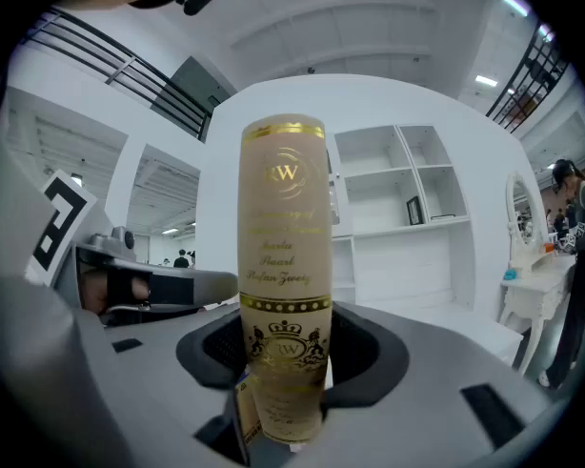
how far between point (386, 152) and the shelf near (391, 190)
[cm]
30.7 cm
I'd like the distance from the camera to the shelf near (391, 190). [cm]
Roughly 84.3 cm from the viewpoint.
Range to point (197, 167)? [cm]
Approximately 165.3 cm.
